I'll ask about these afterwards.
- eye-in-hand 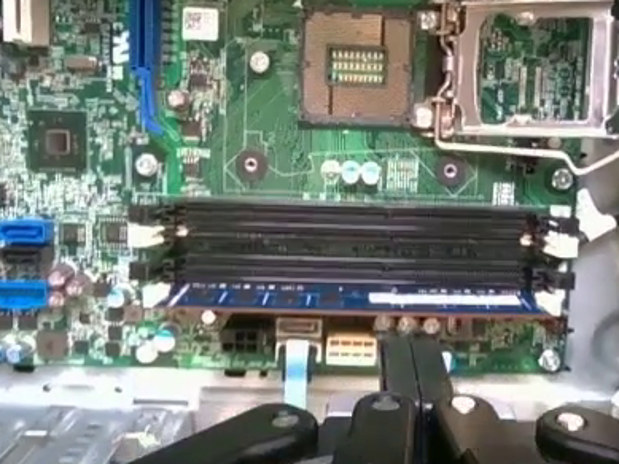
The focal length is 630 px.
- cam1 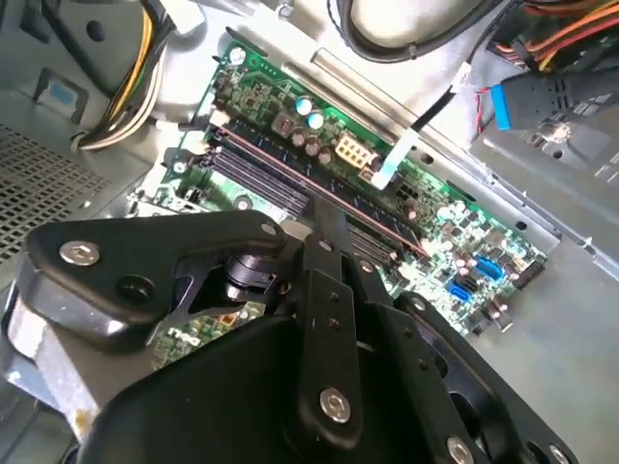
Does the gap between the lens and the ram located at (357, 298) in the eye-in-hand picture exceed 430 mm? nope
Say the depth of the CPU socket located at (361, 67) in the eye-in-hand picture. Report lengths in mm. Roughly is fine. 228 mm
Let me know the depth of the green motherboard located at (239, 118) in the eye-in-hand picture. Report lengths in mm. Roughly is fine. 235 mm
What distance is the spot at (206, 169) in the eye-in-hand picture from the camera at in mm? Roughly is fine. 239 mm
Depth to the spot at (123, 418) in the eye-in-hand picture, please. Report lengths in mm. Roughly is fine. 258 mm
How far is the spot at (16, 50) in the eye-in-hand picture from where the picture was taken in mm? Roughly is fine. 235 mm
